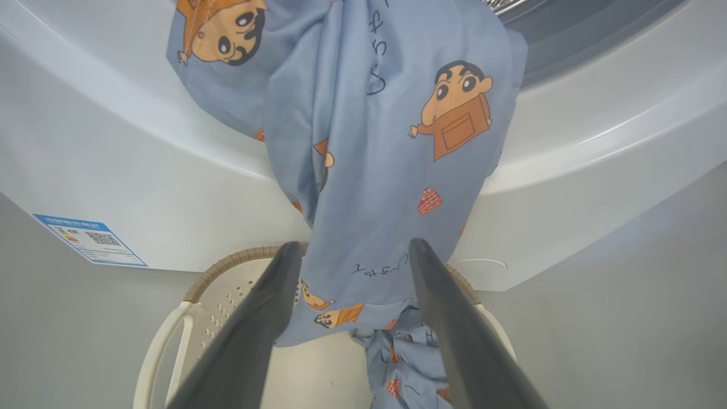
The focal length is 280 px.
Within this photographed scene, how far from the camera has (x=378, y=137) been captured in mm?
152

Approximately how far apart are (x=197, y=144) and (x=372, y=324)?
22.3cm

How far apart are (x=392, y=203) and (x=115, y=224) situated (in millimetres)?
253

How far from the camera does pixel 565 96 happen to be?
17.6cm

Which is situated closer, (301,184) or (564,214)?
(301,184)

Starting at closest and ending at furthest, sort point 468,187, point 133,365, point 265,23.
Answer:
1. point 265,23
2. point 468,187
3. point 133,365

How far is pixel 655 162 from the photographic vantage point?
20.2 cm

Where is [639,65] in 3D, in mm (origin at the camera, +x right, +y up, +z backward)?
(163, 78, -157)

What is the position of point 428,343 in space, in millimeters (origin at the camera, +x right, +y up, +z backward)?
(66, -146, -282)

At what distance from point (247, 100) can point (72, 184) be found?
6.70 inches

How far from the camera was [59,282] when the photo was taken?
1.037ft

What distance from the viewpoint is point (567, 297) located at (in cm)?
47.9

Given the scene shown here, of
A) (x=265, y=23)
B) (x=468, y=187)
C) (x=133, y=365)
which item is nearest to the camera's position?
(x=265, y=23)

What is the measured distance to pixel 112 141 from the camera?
174 mm

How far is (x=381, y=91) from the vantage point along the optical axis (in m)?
0.14

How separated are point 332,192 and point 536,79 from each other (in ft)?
0.45

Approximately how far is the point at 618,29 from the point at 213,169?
25.6cm

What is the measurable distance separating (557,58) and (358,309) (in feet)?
0.78

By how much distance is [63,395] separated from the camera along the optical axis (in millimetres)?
260

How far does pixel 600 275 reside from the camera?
0.53m

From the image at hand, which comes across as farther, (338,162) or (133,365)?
(133,365)

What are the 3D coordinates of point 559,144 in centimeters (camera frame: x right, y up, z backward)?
(14.3, 3.9, -20.1)

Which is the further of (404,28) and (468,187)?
(468,187)
